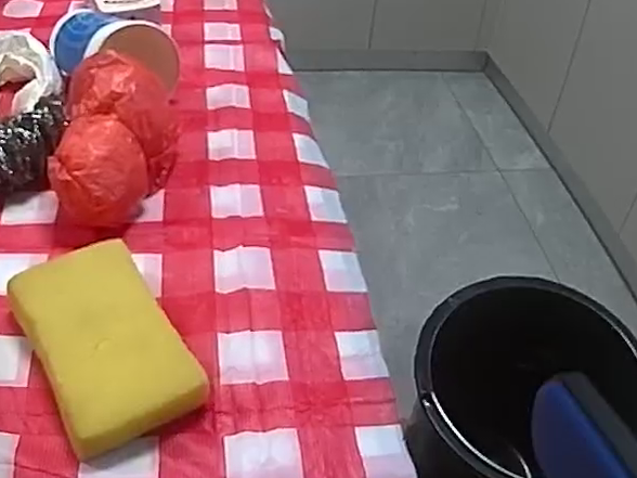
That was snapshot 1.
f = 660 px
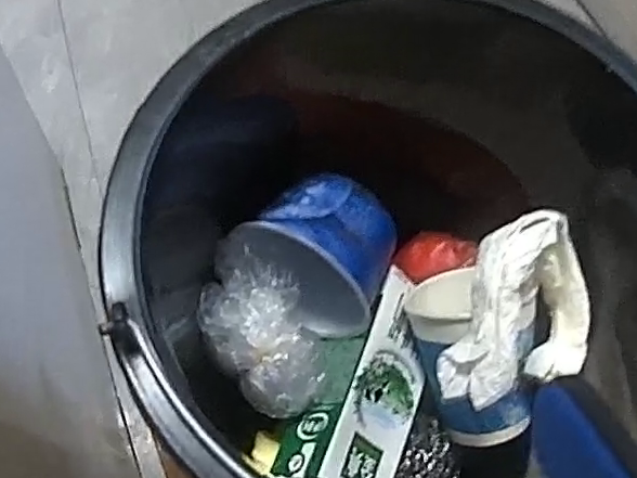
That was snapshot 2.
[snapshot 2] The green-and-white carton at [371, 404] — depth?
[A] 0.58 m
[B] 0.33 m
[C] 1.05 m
B
